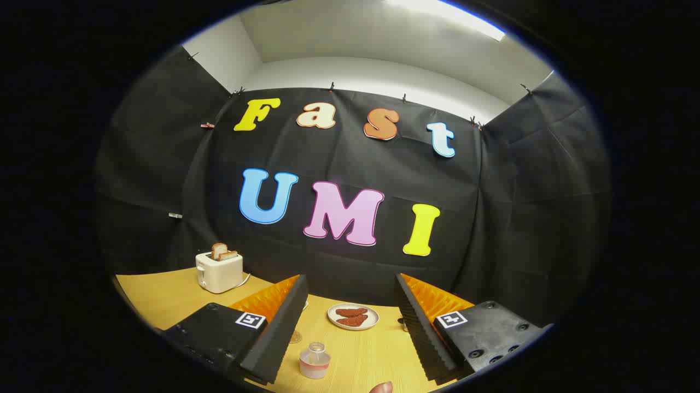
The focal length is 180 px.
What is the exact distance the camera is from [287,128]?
2.948 ft

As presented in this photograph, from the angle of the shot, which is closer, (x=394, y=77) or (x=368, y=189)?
(x=368, y=189)

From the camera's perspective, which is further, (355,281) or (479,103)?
(479,103)

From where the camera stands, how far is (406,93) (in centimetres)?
99.8

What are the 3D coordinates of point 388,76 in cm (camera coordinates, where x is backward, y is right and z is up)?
(-102.7, 24.9, 112.5)

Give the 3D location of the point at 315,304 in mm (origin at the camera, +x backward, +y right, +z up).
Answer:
(-622, -166, -481)

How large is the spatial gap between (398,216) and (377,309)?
50.9cm

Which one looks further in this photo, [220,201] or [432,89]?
[432,89]

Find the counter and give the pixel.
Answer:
(164, 289)

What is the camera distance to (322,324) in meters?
0.46

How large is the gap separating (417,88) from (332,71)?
68.1 centimetres

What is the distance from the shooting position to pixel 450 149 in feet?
2.96

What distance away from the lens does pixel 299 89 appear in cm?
96.9

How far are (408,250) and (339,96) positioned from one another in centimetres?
111.0

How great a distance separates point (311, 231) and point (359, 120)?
0.73 m

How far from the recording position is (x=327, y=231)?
79.7cm

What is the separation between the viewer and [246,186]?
827 millimetres

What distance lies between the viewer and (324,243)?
2.575 ft
